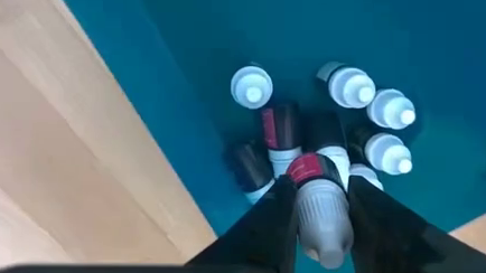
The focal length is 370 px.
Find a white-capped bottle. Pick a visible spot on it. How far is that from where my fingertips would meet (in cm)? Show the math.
Where the fingertips would meet: at (319, 205), depth ≈ 10.9 cm
White-capped bottle: at (390, 110), depth ≈ 15.4 cm
Ahead = object depth - fingertip depth = 15.4 - 10.9 = 4.5 cm
Right of the fingertips ≈ 3.4 cm
Down from the fingertips ≈ -3.3 cm
Total distance = sqrt(ahead^2 + right^2 + down^2) = sqrt(4.5^2 + 3.4^2 + (-3.3)^2) = 6.5 cm
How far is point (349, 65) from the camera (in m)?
0.184
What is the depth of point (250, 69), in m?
0.157
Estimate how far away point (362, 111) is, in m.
0.175
